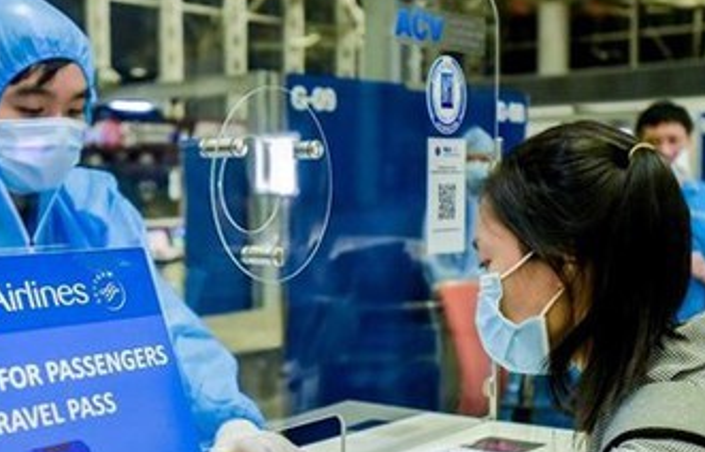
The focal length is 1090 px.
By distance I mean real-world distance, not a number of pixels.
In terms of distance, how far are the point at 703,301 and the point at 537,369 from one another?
3.12m

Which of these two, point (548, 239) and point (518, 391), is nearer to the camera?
point (548, 239)

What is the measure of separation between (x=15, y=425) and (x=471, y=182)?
142 centimetres

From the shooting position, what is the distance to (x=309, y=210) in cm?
232

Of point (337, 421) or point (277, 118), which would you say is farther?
point (277, 118)

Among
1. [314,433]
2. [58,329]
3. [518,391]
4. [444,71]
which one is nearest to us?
[58,329]

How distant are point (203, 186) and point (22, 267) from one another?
1134 millimetres

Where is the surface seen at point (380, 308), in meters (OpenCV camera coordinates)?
(0.07, 0.21, 2.82)

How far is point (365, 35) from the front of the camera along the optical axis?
113 inches

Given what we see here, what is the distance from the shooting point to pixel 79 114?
1.78 metres

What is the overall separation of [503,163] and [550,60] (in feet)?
40.6

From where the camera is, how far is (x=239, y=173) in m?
2.12

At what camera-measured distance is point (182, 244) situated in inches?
90.5

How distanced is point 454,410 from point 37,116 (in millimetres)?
1233

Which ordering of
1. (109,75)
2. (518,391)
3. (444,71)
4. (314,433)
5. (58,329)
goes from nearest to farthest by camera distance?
(58,329), (314,433), (444,71), (109,75), (518,391)

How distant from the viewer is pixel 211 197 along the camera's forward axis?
218cm

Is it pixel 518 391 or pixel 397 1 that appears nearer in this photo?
pixel 397 1

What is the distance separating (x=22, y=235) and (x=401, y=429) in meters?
0.79

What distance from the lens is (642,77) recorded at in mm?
10507

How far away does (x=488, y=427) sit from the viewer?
2.08 meters

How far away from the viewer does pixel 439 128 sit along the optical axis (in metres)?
2.24

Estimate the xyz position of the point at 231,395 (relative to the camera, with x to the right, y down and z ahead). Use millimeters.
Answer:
(-212, 296, 1892)

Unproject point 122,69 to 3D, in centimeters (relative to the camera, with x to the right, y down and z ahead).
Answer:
(-70, -48, 330)
